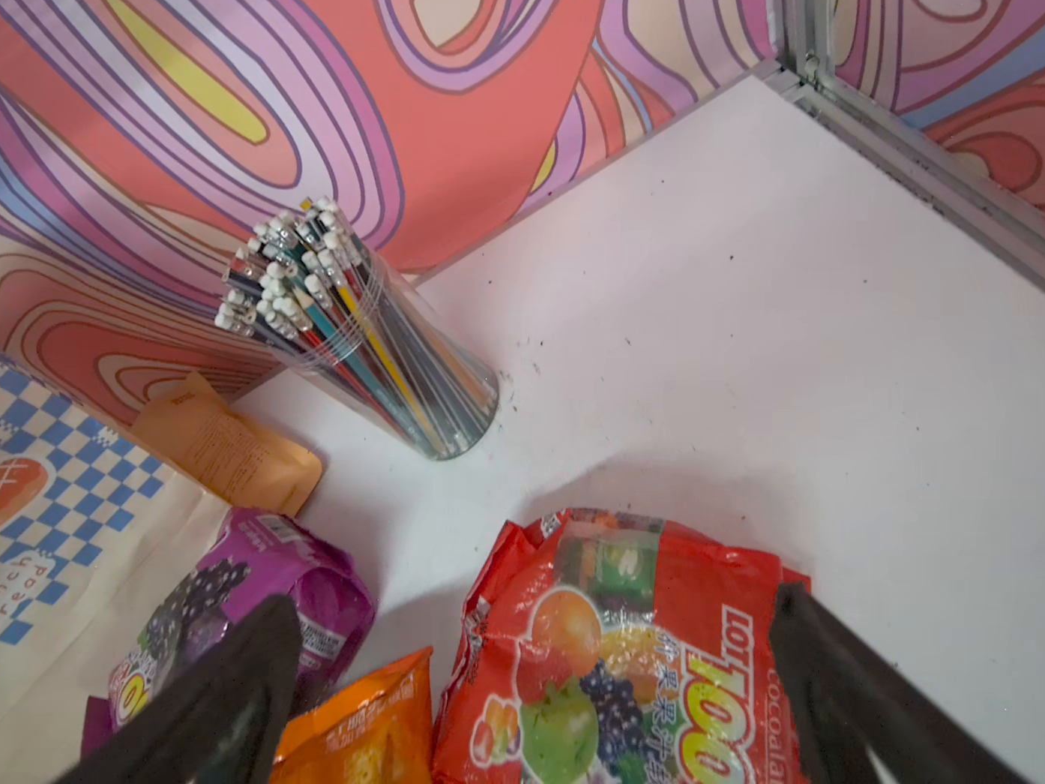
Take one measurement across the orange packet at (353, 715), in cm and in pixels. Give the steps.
Actual span: about 6.7 cm
Endpoints: (302, 715), (431, 715)
Apparent span = 431 - 302 = 129 px
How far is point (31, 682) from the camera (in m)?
0.31
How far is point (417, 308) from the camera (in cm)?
32.8
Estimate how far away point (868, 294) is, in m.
0.31
